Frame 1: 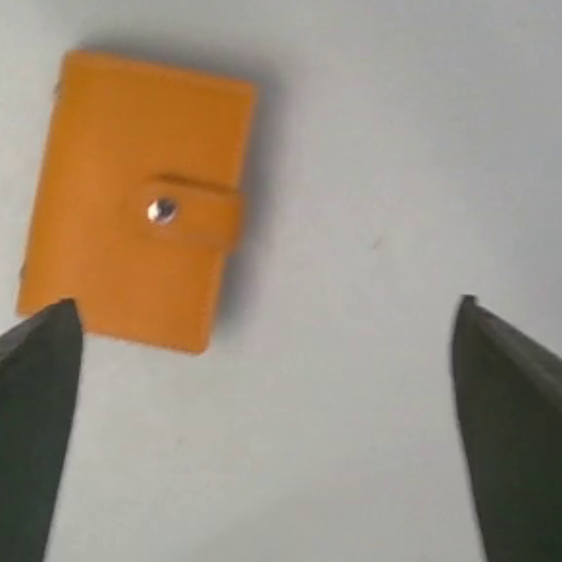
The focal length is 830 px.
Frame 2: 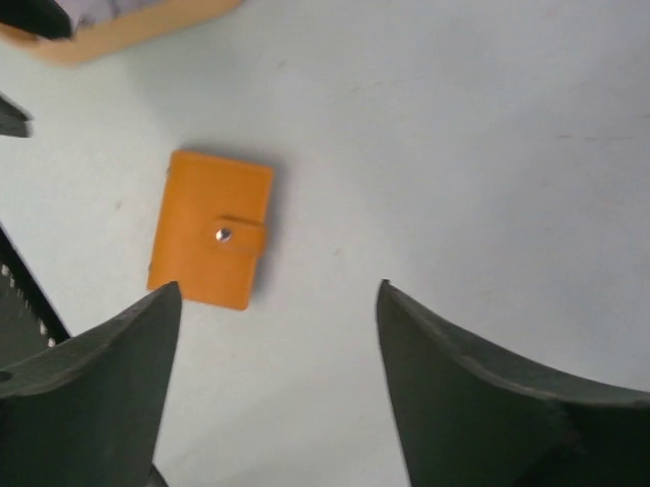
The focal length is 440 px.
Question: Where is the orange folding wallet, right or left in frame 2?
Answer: left

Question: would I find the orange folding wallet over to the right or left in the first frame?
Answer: left

